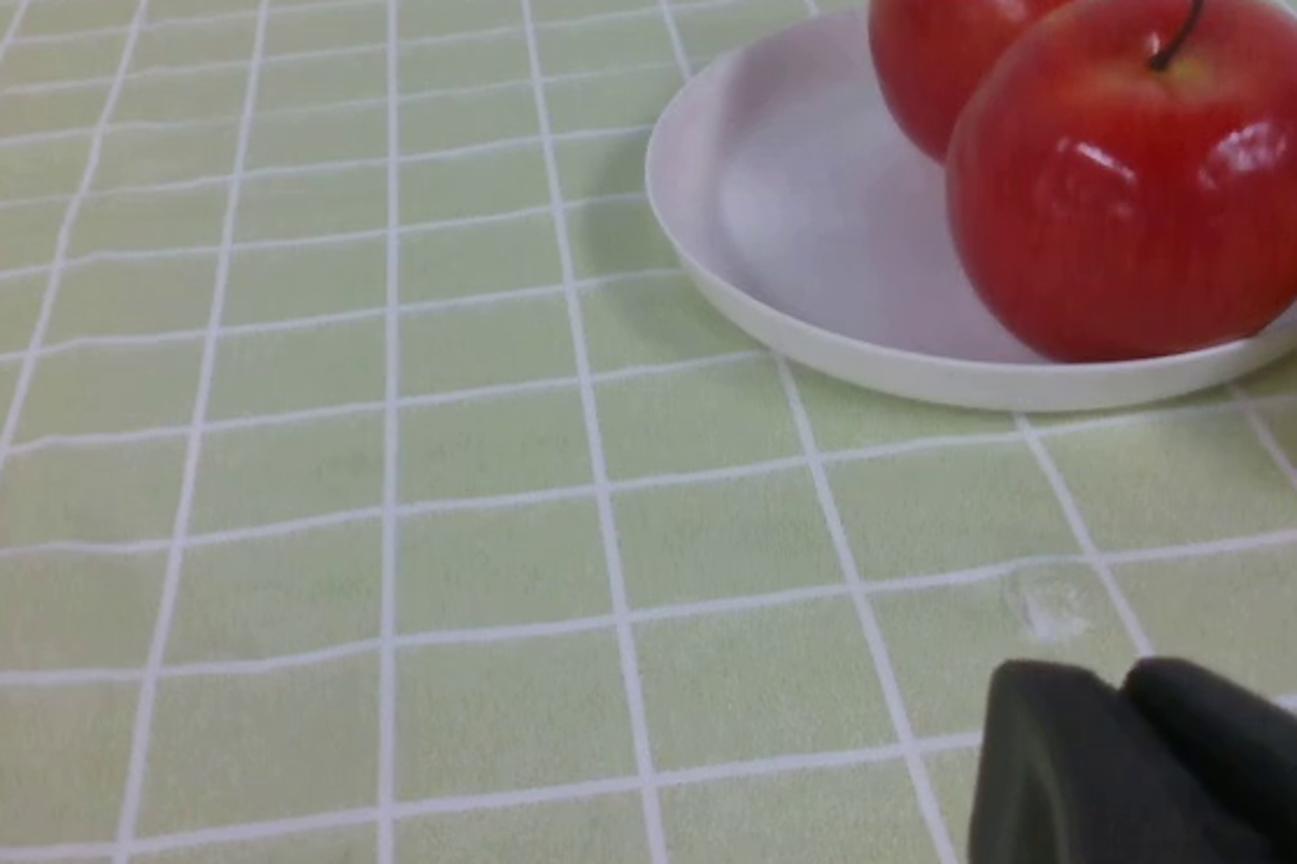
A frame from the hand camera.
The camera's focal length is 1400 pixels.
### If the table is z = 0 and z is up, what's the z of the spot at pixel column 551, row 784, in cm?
0.0 centimetres.

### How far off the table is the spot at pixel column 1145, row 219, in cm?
5.3 centimetres.

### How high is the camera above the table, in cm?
21.7 centimetres.

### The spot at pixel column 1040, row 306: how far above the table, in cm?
2.9 centimetres.

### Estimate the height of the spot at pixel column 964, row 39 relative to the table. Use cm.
5.3 centimetres.

